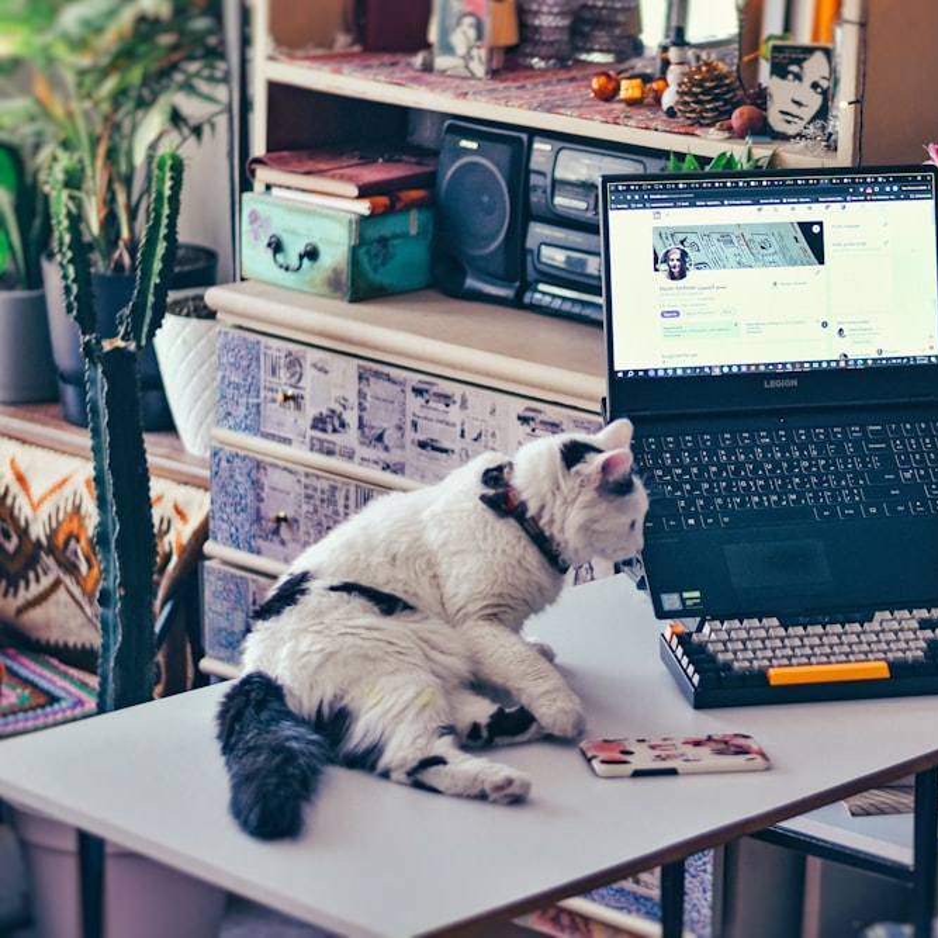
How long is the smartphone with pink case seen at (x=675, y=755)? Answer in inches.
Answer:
5.8 inches.
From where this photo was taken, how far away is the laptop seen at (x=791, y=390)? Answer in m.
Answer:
2.540 meters.
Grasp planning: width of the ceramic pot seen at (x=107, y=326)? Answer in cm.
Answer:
27.4 centimeters.
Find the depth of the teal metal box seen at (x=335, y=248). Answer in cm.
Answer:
329.2 centimeters.
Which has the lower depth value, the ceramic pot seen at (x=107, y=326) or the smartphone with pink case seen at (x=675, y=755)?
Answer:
The smartphone with pink case.
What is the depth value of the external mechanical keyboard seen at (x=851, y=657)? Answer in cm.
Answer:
231.2 centimeters.
